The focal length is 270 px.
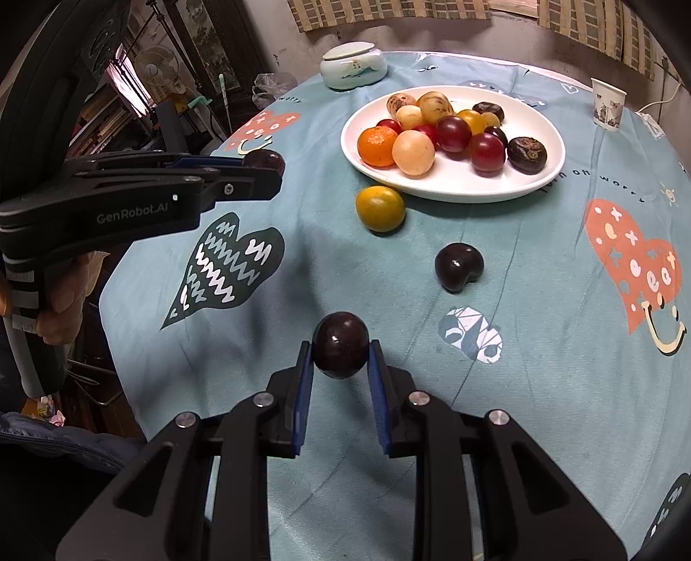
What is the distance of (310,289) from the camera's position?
0.212 meters

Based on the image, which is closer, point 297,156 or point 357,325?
point 357,325

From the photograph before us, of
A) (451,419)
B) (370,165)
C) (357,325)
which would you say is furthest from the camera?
(370,165)

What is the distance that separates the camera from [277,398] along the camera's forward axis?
0.265 ft

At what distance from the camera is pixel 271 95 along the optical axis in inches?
38.91

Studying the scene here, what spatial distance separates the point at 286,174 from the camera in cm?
30.6

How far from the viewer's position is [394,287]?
0.638 feet

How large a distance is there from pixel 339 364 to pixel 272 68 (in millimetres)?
1810

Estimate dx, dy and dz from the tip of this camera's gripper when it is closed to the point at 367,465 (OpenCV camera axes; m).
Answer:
(0.015, 0.077, 0.007)

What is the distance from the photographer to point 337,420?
15.6 centimetres

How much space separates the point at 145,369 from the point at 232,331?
5.22 inches

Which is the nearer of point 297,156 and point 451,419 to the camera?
point 451,419

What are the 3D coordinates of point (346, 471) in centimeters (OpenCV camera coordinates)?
(0.2, 11.9, 13.7)

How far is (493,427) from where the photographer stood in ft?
0.198

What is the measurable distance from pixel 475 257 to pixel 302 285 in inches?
5.33

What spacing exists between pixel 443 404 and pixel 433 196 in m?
0.168

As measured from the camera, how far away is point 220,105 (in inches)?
54.10

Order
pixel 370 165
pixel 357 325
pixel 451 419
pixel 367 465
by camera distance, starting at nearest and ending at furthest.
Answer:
pixel 451 419
pixel 357 325
pixel 367 465
pixel 370 165

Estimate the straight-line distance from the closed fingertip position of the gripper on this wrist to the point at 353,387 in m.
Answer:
0.049

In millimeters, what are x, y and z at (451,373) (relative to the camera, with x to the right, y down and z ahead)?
(70, 59, 153)

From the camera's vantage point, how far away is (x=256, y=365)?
0.623 ft

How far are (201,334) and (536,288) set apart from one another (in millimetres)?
286

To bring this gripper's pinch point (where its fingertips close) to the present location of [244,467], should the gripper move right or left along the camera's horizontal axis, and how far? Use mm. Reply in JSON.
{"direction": "left", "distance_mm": 25}

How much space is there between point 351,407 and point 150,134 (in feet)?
15.275

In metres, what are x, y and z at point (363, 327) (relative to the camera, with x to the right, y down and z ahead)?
(0.009, 0.020, 0.117)

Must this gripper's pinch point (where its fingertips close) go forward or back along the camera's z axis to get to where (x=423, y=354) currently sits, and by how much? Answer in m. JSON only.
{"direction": "forward", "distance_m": 0.035}

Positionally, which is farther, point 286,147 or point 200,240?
point 286,147
